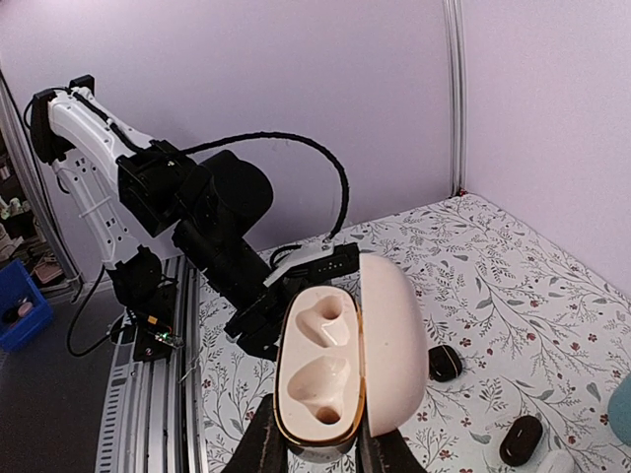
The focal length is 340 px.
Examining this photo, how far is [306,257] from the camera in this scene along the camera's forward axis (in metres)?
0.318

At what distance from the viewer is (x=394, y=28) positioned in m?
0.639

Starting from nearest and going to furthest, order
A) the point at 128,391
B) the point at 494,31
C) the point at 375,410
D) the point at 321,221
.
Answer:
the point at 375,410 → the point at 128,391 → the point at 494,31 → the point at 321,221

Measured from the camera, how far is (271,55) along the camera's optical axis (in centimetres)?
60.8

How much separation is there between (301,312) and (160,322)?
1.641 feet

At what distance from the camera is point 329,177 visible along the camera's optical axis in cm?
77.3

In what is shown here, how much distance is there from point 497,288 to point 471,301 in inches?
2.36

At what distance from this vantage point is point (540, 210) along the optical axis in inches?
23.66

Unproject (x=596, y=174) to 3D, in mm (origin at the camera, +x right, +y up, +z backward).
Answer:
(490, 104, -439)

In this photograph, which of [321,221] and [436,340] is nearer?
[436,340]

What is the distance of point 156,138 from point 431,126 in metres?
0.642

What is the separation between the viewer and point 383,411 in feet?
0.214

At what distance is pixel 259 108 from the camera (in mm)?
654

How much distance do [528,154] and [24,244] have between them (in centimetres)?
162.4

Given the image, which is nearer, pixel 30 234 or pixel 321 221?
pixel 321 221

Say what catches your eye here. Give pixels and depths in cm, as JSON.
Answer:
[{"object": "white charging case", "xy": [335, 364], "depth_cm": 7.9}]

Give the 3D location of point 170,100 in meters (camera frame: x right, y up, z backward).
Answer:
(-0.294, 0.270, -0.593)

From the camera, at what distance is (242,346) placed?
31.1cm
